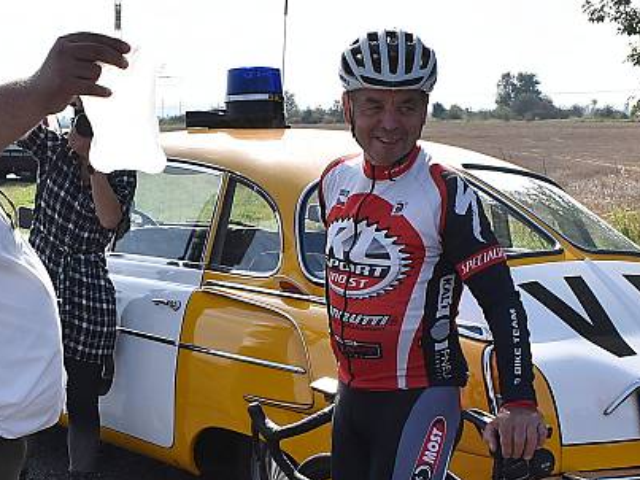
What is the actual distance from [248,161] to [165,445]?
1.26 m

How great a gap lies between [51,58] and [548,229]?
3.05 meters

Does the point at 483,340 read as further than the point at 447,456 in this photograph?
Yes

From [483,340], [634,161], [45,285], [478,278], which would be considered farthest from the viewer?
[634,161]

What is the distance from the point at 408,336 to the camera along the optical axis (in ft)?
9.72

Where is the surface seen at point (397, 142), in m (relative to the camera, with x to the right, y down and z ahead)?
(0.22, -0.27, 3.02)

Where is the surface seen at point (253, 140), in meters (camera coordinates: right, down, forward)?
(-0.30, -0.45, 4.78)

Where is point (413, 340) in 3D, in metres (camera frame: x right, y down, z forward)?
(0.26, 0.28, 2.97)

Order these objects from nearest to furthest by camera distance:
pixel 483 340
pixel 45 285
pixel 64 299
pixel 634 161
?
pixel 45 285 → pixel 483 340 → pixel 64 299 → pixel 634 161

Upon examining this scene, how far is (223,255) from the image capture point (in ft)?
14.7

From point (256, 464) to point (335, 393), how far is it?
109cm

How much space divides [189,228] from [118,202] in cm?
47

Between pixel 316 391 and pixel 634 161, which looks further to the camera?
pixel 634 161

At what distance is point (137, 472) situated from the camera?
5179 mm

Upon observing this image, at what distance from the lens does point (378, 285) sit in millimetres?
2975

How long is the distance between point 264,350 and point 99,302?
90cm

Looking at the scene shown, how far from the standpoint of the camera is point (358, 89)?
3.05m

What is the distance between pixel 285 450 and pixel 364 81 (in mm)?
1546

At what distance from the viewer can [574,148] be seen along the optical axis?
34.5 meters

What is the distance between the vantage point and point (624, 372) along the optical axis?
3.54m

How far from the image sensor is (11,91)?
1541mm

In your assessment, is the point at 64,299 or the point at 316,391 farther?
the point at 64,299

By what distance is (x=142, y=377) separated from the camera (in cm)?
452
